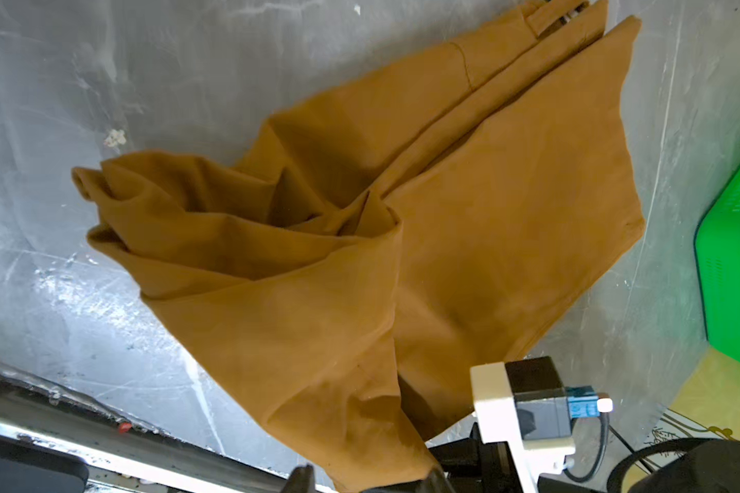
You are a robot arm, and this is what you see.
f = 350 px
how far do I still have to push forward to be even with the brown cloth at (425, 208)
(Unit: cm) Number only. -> 16.7
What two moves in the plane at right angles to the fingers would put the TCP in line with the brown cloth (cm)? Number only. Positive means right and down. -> +4.3, -3.2
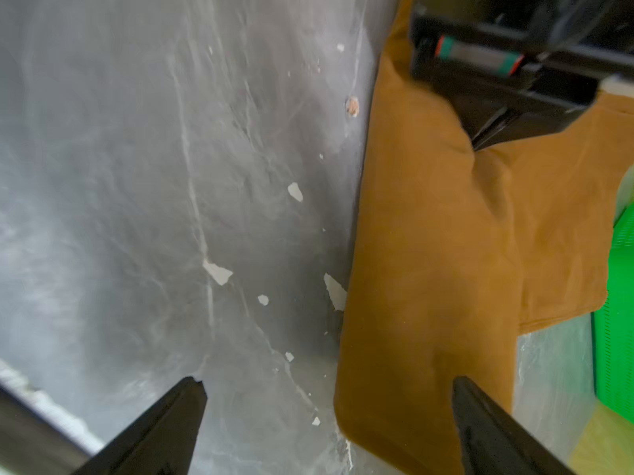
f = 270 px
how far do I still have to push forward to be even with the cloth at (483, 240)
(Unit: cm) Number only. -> 6.8
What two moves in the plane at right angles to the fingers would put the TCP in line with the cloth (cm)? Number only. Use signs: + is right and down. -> +8.8, -2.2
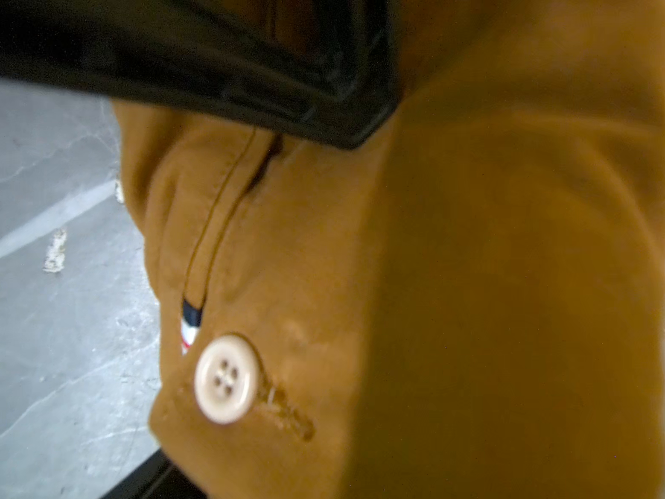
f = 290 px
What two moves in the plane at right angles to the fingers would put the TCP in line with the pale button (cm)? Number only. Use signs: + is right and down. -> -3.2, -3.1
